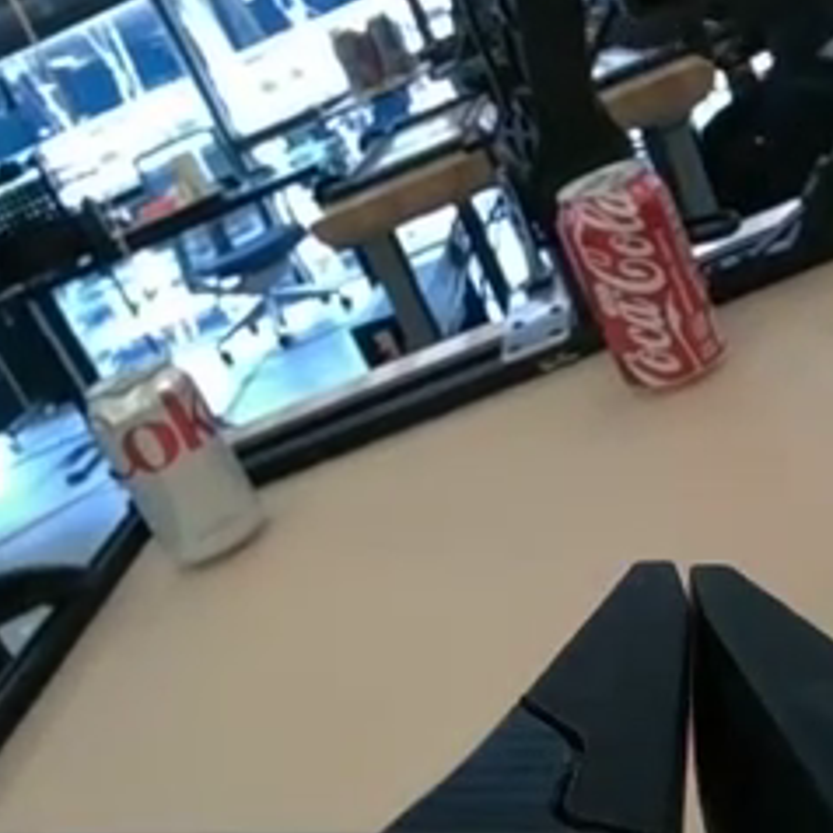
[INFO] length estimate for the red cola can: 13.8cm
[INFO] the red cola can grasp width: 6.7cm
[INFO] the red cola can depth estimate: 66.6cm
